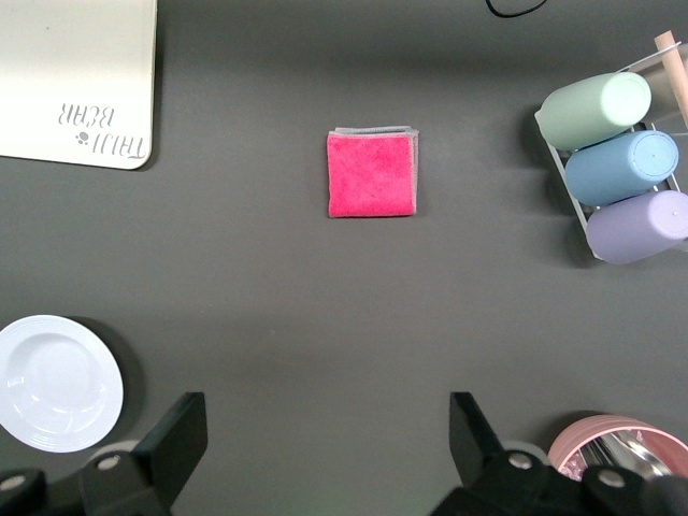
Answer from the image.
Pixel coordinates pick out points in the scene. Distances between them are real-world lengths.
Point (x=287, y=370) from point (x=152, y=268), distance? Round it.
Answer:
26 cm
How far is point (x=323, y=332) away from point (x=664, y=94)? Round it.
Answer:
51 cm
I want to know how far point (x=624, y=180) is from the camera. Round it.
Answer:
44 cm
